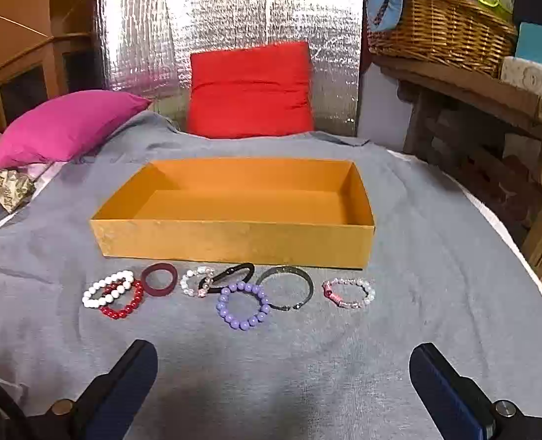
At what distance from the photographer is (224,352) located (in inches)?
10.33

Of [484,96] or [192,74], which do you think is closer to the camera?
[484,96]

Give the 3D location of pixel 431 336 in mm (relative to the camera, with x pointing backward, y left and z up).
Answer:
(-265, -165, -116)

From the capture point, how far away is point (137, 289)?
12.88 inches

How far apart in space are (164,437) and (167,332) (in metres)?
0.112

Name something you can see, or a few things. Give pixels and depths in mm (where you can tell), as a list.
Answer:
- wicker basket (439,25): 542 mm
- silver foil panel (227,14): 896 mm
- wooden shelf (524,103)
- empty orange box (227,242): 358 mm

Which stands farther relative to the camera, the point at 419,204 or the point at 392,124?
the point at 392,124

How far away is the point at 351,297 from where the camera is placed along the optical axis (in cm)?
31.7

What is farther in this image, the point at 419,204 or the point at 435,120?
the point at 435,120

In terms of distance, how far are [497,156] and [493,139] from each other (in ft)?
0.266

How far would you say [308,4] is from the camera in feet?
2.834

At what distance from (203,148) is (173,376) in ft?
2.001

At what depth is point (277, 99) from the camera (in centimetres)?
91.2

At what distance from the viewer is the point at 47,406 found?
0.650ft

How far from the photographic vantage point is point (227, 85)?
0.933 meters

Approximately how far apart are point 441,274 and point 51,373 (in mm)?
477

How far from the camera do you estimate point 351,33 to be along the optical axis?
902 millimetres

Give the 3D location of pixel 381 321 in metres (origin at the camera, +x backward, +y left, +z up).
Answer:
(-0.286, -0.115, -0.103)
